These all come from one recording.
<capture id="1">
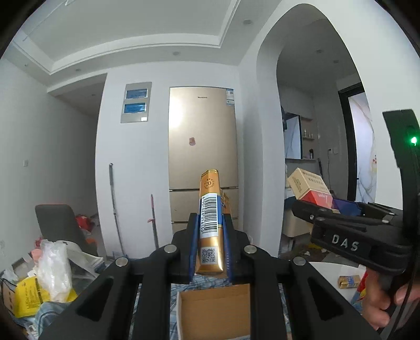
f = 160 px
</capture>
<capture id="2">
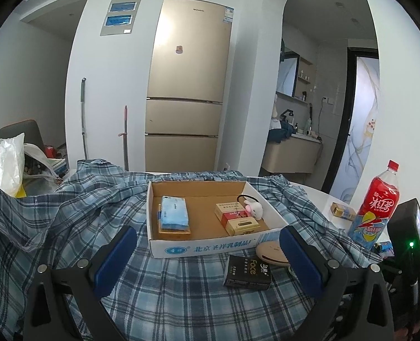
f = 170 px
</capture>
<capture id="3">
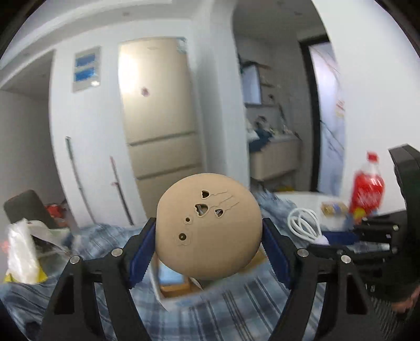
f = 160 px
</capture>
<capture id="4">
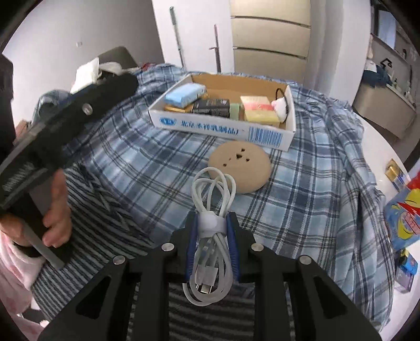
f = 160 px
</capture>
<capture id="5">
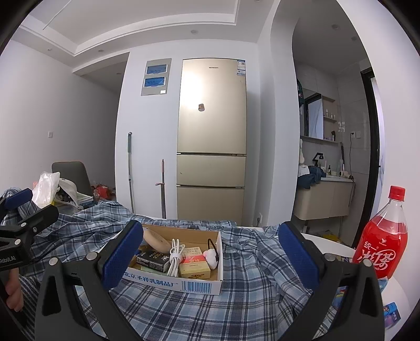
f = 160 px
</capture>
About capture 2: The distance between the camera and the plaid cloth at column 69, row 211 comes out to 23 cm.
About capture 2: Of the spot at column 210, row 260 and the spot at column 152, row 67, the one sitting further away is the spot at column 152, row 67.
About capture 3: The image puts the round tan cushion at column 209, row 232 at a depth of 11 cm.
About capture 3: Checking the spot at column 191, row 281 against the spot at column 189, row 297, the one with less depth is the spot at column 189, row 297.
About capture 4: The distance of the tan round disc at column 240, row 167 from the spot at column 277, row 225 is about 8 cm.
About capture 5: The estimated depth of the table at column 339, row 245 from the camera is 33 cm.
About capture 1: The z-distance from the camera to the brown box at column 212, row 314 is 30 cm.
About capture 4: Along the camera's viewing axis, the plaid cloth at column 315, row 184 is 19 cm out.
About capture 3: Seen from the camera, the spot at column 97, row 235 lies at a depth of 36 cm.
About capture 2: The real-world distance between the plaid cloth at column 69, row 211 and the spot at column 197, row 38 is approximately 120 cm.
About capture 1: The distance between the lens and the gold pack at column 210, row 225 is 10 cm.
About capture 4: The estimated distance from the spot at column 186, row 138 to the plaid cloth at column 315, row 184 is 21 cm.
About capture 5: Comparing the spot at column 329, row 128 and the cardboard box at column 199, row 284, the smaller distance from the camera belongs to the cardboard box at column 199, row 284.
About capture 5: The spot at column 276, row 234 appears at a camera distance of 42 cm.
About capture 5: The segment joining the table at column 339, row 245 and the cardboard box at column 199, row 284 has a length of 43 cm.
